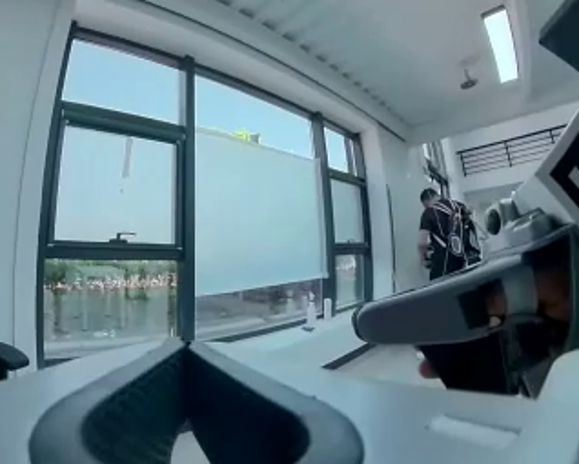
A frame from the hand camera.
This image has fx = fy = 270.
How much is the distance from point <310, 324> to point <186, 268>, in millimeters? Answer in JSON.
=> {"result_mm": 1340}
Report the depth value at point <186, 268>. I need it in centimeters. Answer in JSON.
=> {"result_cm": 165.5}
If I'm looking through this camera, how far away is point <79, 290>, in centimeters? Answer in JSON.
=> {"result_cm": 119.3}
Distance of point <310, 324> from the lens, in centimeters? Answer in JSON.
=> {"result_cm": 252.3}
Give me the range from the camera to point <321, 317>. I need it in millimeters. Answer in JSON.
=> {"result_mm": 2796}
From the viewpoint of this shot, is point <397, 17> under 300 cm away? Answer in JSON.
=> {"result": true}
